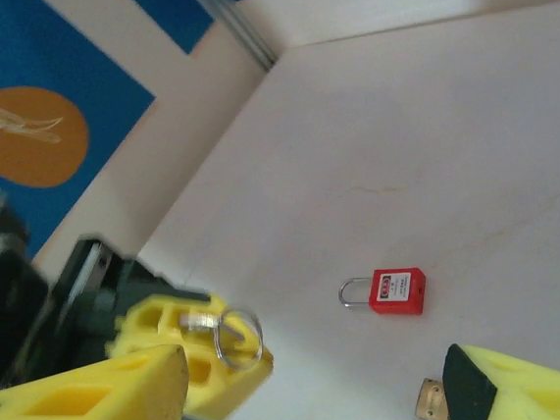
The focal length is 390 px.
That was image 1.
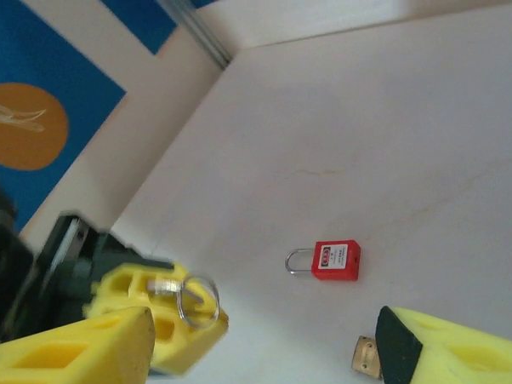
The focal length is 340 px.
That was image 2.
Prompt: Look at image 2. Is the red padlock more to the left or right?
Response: right

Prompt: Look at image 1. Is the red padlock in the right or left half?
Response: right

